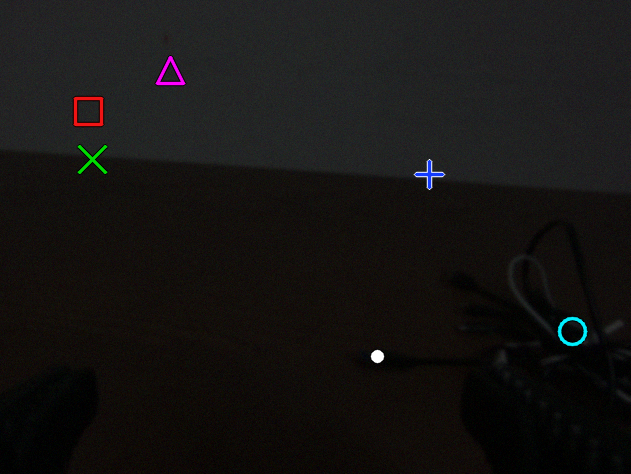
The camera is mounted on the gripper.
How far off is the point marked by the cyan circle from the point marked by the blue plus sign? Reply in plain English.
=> Just about 35.7 cm.
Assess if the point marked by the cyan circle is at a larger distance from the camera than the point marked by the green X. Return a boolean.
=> false
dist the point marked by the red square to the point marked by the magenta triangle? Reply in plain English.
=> Straight line: 13.7 cm.
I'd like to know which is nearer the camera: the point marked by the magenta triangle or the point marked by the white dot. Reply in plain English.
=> The point marked by the white dot is nearer.
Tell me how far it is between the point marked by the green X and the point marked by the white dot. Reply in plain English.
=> Roughly 50.5 cm in a straight line.
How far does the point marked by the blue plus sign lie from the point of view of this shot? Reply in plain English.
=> Roughly 62.0 cm from the viewpoint.
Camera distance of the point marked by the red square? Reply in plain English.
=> Estimated at 57.6 cm.
